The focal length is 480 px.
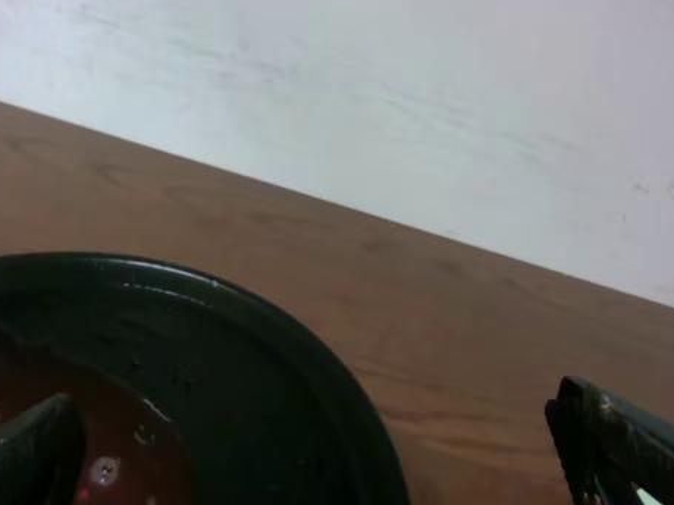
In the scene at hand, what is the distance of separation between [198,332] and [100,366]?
71 millimetres

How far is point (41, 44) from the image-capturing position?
0.58 meters

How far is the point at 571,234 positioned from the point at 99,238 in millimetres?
554

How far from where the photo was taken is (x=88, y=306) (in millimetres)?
337

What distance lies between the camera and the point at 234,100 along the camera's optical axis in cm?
58.6

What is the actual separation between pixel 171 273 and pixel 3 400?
0.472 ft

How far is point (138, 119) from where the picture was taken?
60.9 centimetres

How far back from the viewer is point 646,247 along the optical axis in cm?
62.5

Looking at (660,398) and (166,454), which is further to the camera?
(660,398)

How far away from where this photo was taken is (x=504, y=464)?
33.0 centimetres

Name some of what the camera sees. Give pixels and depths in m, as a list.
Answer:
- wet tray (206,326): 0.351 m

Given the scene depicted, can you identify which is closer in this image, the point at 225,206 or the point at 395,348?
the point at 395,348

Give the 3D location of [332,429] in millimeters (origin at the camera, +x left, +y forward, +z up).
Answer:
(3, 302, -112)

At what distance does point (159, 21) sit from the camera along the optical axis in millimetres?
552

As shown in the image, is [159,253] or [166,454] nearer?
[166,454]

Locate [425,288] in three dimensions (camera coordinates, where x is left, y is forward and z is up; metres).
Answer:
(-0.090, 0.502, -0.037)

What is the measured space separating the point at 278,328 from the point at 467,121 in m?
0.36

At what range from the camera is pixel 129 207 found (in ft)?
1.56
